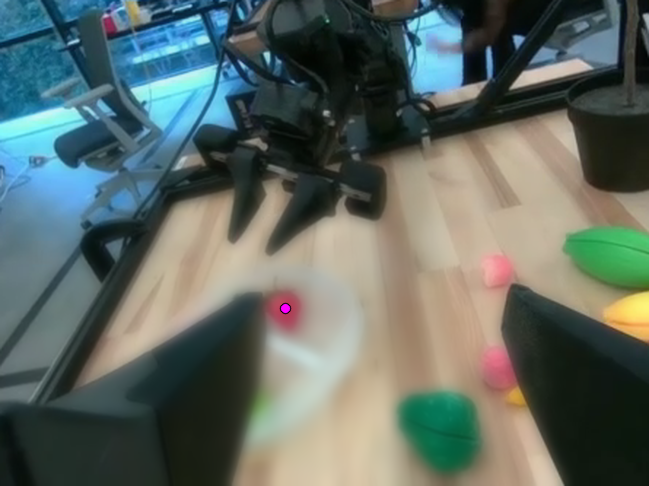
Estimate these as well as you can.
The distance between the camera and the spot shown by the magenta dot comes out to 442 mm.
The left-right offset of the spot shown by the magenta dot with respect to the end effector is 60 mm left.
